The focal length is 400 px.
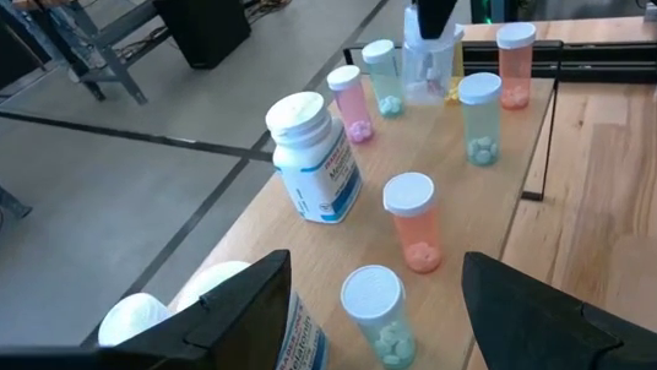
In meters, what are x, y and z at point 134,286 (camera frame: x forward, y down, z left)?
(1.727, 0.437, 0.835)

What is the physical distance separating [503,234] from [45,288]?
2.234 metres

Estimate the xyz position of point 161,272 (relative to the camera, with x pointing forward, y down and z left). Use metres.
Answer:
(1.731, 0.380, 0.720)

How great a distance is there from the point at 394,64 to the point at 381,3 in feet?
10.215

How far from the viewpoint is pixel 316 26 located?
3.180 metres

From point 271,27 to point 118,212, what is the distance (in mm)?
2051

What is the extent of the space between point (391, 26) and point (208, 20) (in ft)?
4.507

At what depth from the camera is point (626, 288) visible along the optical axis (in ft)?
1.071

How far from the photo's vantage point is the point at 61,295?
5.976 feet

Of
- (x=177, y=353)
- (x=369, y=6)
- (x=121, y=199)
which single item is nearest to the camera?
(x=177, y=353)

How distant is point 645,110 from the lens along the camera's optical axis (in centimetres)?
46.3

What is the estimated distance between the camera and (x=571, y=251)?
36.6cm

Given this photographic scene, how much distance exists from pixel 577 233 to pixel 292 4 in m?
3.760

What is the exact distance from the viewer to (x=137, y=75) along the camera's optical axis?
352.8 centimetres

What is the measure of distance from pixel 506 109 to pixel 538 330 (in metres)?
0.283

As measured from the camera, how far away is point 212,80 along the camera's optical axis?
3.029 metres

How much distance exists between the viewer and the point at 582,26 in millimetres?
626

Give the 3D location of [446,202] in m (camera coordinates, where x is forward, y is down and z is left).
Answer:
(0.267, 0.012, -0.081)

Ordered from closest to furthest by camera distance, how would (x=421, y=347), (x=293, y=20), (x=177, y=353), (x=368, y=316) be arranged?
(x=177, y=353) < (x=368, y=316) < (x=421, y=347) < (x=293, y=20)

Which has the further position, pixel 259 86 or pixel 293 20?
pixel 293 20

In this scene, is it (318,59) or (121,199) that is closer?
(121,199)

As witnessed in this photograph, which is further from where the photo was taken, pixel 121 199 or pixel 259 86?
pixel 259 86

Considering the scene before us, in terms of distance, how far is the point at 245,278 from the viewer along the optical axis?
8.5 cm
